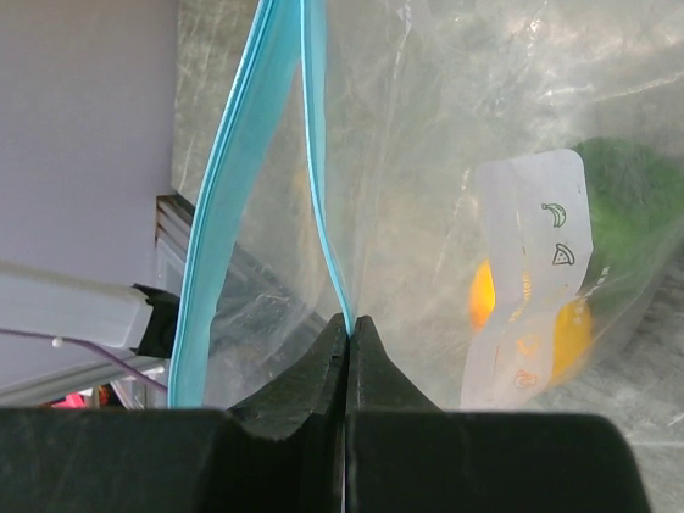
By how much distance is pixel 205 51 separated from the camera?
62.1cm

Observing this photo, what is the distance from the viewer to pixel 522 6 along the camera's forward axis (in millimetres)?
305

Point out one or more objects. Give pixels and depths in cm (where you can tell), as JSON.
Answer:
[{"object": "teal-blue zipper", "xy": [232, 159]}, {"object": "zip-top bag", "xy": [457, 98], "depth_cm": 35.2}]

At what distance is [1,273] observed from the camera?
1.383 ft

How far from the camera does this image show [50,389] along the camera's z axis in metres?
0.80

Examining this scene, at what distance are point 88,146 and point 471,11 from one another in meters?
0.57

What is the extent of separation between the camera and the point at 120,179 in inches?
29.22

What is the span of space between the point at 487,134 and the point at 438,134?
43mm

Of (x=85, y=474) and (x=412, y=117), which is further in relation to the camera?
(x=412, y=117)

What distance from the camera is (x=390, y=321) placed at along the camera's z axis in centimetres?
44.1

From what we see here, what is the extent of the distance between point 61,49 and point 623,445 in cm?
74.8

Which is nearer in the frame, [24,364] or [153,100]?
[153,100]

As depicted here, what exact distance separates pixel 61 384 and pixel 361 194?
2.165 ft

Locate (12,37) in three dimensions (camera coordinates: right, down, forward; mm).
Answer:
(-387, -258, 586)

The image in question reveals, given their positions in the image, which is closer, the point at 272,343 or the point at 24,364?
the point at 272,343

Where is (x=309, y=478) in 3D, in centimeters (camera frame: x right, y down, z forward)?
(-0.4, 2.6, 5.5)

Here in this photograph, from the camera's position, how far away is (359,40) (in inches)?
17.13

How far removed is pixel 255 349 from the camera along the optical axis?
60.9 centimetres
